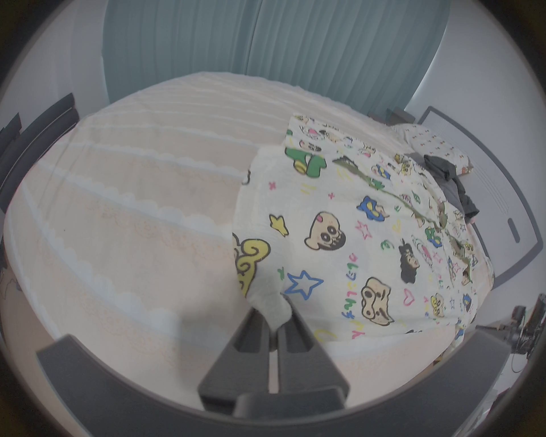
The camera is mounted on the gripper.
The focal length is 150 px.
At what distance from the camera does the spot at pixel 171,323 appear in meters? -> 0.070
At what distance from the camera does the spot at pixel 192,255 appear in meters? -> 0.099
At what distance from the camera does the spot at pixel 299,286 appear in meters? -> 0.102
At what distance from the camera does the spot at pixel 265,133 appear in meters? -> 0.238
